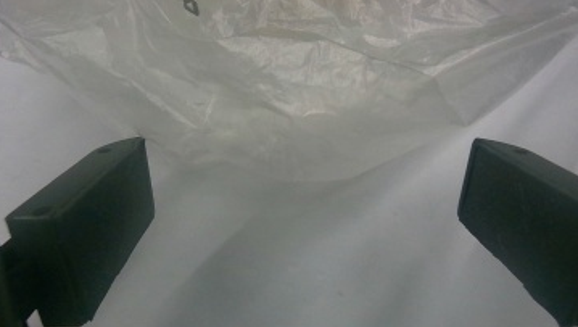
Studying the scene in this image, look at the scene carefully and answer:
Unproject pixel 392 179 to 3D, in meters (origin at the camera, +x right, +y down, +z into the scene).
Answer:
(0.042, 0.007, 0.144)

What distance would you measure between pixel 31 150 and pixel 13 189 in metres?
0.019

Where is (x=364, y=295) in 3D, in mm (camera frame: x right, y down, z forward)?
(26, 45, 120)

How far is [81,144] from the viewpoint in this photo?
14.4 cm

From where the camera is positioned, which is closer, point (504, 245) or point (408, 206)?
point (504, 245)

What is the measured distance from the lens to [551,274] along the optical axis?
0.072m

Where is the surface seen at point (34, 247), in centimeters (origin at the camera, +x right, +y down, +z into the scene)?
(-4.4, 1.5, 5.9)

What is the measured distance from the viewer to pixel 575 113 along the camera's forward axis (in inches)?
6.18

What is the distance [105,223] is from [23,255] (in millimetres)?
17

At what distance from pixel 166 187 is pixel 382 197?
8.5 cm

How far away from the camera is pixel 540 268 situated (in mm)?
74

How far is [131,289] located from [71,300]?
0.198ft

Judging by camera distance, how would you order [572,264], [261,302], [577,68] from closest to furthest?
[572,264] → [261,302] → [577,68]

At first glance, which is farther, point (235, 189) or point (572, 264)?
point (235, 189)

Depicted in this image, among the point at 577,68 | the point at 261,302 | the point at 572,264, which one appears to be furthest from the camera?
the point at 577,68

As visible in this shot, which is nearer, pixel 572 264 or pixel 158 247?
pixel 572 264

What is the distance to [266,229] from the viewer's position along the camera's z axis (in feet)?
0.431

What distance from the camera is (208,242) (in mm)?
129

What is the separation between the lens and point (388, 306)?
118mm

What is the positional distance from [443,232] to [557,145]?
6.8 cm

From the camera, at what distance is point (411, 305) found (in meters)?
0.118

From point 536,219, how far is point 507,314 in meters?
0.060

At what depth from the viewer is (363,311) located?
0.118 metres
